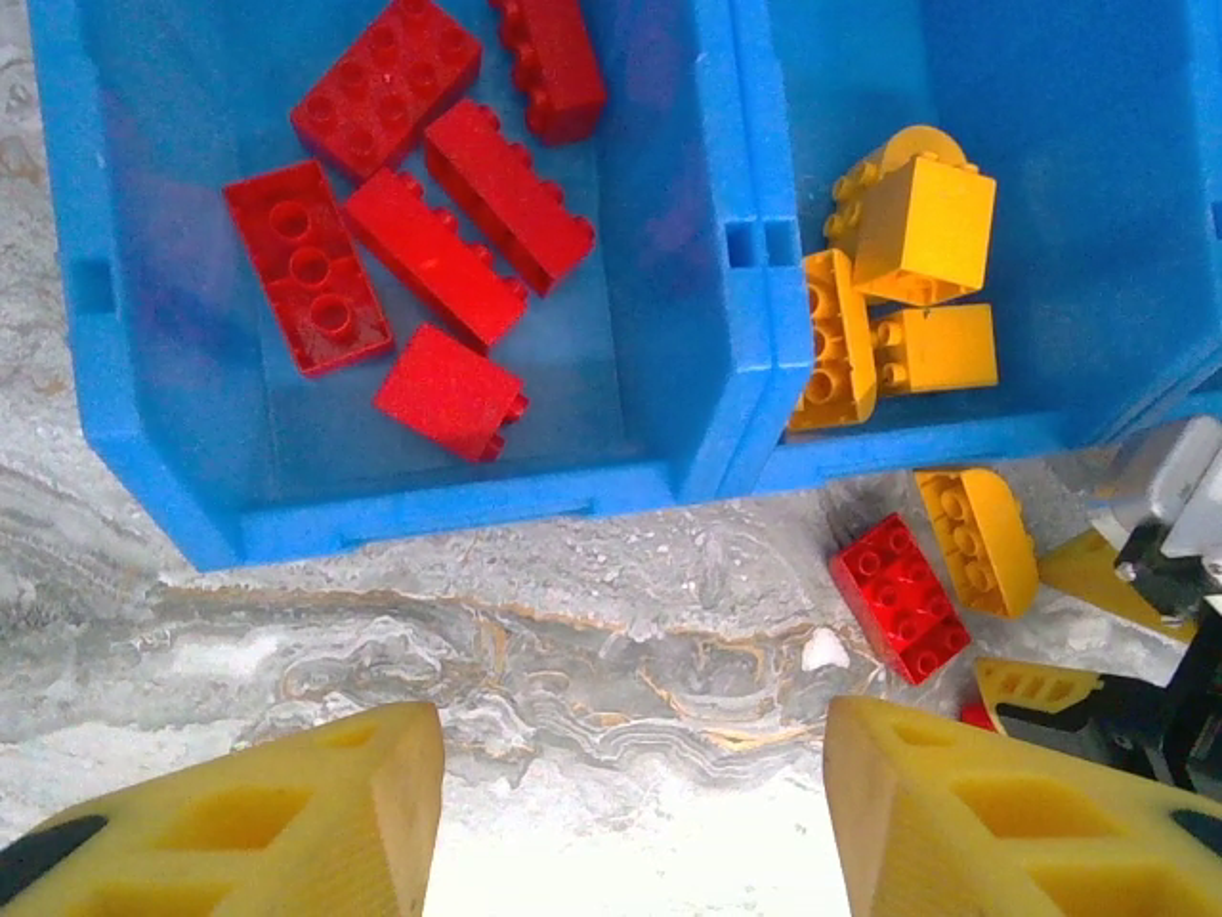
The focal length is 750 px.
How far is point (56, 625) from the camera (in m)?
0.25
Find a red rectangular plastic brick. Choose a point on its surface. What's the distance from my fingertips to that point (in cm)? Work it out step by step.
Where the fingertips would meet: at (630, 741), depth ~ 9.3 cm
Red rectangular plastic brick: at (287, 214), depth ~ 24.4 cm
Ahead = object depth - fingertip depth = 24.4 - 9.3 = 15.1 cm
Right of the fingertips ~ -11.0 cm
Down from the fingertips ~ -11.5 cm
Distance = sqrt(ahead**2 + right**2 + down**2) = sqrt(15.1**2 + (-11.0)**2 + (-11.5)**2) = 21.9 cm
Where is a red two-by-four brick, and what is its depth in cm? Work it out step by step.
Location: (413, 62)
Opposite edges: (347, 52), (424, 123)
Size in the image = sqrt((424 - 347)**2 + (123 - 52)**2) = 105 px
Physical size ~ 3.3 cm
Depth = focal length * physical size / size in the image = 750 * 3.3 / 105 = 23.6 cm
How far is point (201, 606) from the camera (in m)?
0.26
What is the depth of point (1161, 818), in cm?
6.1
